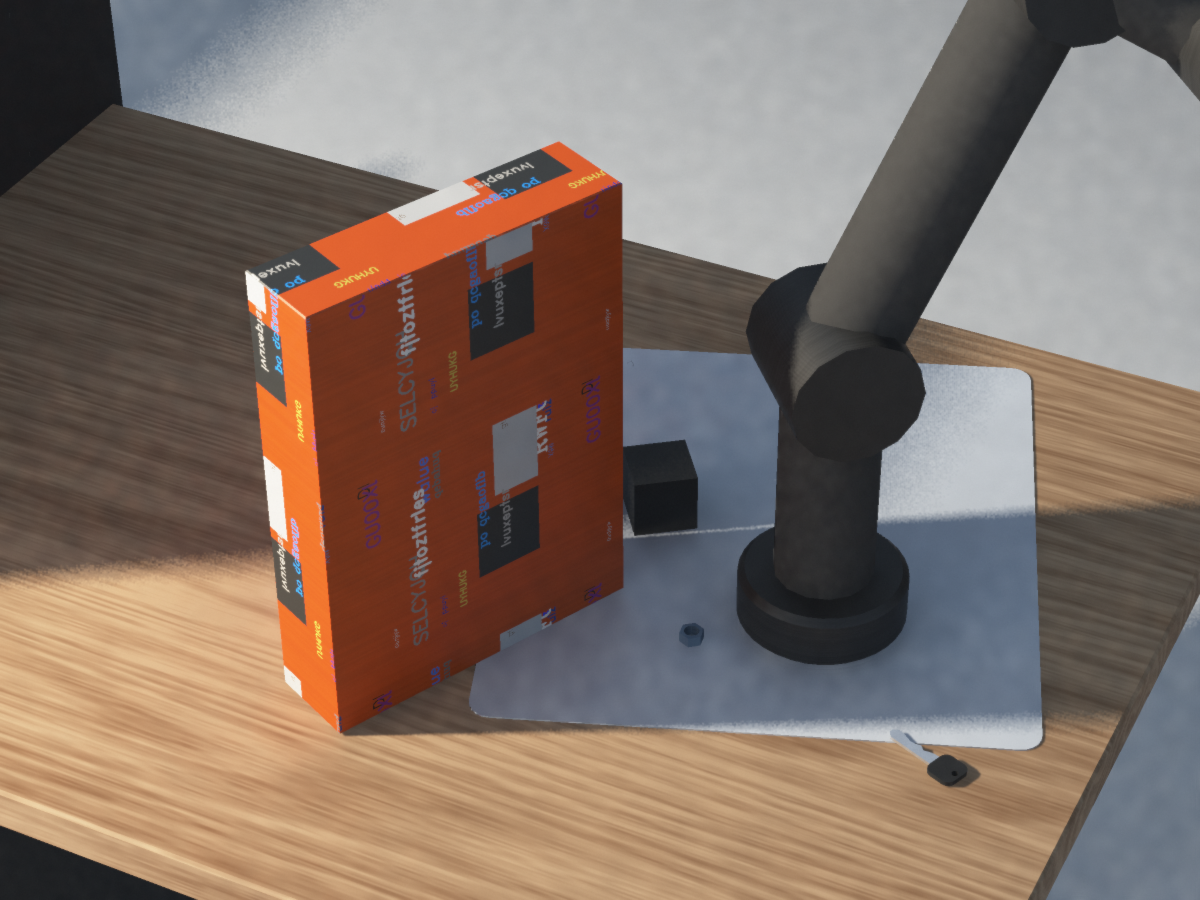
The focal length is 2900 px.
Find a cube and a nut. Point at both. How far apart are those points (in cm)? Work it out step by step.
Cube: at (660, 487), depth ≈ 173.7 cm
Nut: at (691, 631), depth ≈ 168.2 cm
Gap across the image ≈ 8.5 cm
Depth gap = 173.7 - 168.2 = 5.5 cm
Straight-line distance = √(gap across the image² + depth gap²) = √(8.5² + 5.5²) = 10.1 cm
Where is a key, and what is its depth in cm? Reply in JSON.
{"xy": [934, 762], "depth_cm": 159.3}
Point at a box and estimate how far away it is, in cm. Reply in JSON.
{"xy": [443, 429], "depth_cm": 155.0}
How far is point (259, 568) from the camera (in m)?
1.735
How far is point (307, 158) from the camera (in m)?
2.104
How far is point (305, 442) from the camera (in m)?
1.503
